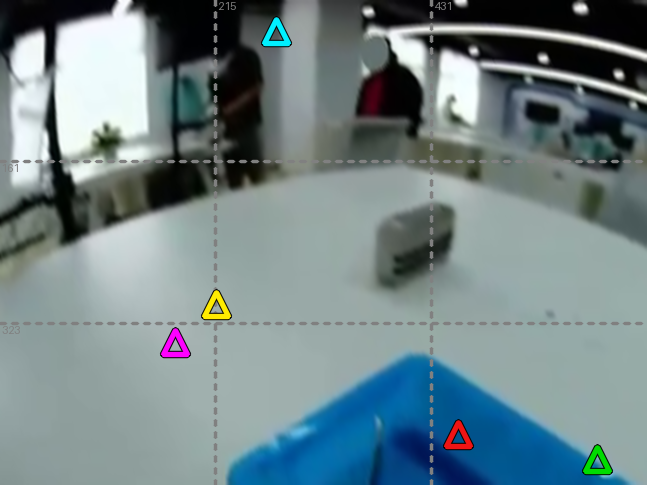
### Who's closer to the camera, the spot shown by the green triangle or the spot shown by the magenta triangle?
the spot shown by the green triangle

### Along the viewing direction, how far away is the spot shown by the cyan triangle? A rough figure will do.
4.17 metres

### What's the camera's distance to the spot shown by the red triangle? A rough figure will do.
0.16 metres

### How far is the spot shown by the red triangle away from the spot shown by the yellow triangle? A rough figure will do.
0.26 metres

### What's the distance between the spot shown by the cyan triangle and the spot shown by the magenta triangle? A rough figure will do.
4.84 metres

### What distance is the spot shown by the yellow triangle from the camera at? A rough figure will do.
0.35 metres

